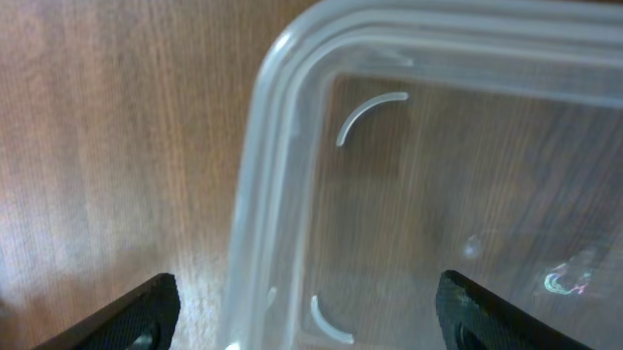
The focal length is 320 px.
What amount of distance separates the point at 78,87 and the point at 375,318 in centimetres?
20.1

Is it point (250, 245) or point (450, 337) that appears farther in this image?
point (250, 245)

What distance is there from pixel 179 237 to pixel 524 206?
183mm

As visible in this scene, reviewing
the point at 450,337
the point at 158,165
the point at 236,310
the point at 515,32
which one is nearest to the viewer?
the point at 450,337

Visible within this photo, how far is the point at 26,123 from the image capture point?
16.3 cm

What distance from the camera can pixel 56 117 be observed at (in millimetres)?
161

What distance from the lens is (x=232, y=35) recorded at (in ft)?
0.47

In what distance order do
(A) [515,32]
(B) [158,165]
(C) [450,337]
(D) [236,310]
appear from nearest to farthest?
(C) [450,337] → (A) [515,32] → (B) [158,165] → (D) [236,310]

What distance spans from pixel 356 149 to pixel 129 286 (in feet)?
0.52

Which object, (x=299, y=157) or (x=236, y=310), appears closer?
(x=299, y=157)

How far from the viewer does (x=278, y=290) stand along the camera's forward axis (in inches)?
7.32

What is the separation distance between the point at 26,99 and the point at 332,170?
0.518 feet

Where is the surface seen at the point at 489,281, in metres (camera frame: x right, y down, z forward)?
(0.099, 0.059, 0.176)

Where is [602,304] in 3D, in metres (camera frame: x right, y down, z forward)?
(0.162, 0.072, 0.177)

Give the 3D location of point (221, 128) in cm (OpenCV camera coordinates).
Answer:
(-4.4, -2.3, 15.8)

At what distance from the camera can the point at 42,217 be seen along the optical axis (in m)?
0.18

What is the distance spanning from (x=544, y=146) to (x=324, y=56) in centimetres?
11.3

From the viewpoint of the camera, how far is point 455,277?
8.7cm

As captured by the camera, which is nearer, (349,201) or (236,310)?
(349,201)

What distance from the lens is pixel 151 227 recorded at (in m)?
0.18

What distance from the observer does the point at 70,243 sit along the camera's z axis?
0.18 metres

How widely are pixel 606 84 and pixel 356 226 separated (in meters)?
0.13

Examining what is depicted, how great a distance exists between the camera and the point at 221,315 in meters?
0.19
